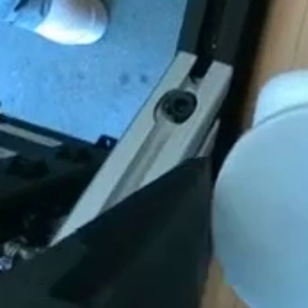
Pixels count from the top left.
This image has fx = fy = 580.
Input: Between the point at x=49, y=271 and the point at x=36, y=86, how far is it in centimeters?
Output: 99.7
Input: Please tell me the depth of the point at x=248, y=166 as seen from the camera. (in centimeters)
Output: 8.6
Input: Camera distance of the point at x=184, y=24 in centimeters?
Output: 17.0
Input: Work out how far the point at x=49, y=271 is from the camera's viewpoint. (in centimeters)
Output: 7.1
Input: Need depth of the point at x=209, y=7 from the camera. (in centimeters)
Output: 16.6
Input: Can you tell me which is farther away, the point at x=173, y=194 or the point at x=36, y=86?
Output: point at x=36, y=86
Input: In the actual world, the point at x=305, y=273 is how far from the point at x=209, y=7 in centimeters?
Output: 10.1
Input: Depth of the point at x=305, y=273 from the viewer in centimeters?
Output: 8.5
